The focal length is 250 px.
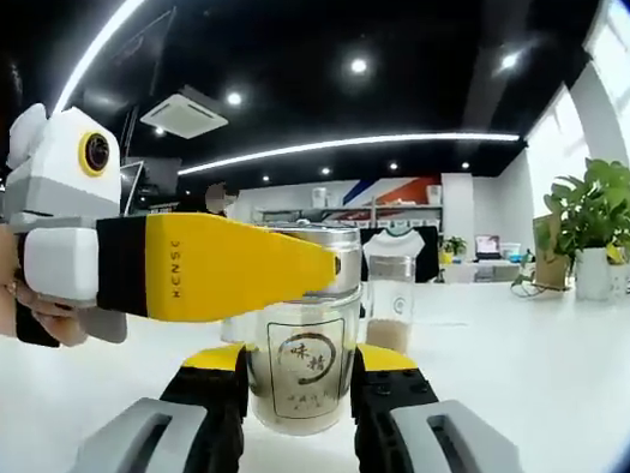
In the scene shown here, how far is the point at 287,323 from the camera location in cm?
8.3

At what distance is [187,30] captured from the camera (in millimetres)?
1551

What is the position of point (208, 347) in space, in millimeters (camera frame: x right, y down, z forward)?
(-133, 142, 278)

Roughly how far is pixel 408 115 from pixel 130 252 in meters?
3.917

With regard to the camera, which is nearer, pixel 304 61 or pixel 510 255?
pixel 304 61

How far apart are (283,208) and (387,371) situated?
5.633m

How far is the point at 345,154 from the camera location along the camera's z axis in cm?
472.5

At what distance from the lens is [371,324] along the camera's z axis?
26.7cm

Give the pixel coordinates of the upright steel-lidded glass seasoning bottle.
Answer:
(305, 359)

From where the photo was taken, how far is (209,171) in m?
5.114

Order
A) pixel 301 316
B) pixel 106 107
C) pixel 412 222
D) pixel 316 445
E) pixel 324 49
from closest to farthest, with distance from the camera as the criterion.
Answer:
pixel 301 316, pixel 316 445, pixel 324 49, pixel 106 107, pixel 412 222

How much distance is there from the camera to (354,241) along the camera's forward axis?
0.088 metres

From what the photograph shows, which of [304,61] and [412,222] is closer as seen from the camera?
[304,61]

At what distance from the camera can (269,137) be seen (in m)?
3.978

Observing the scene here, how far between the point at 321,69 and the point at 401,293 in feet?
9.371

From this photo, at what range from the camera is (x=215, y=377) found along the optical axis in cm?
7.5

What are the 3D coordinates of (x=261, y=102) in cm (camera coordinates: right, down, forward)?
(-70.1, -178.7, 298.9)

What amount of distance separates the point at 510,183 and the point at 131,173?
5321 mm
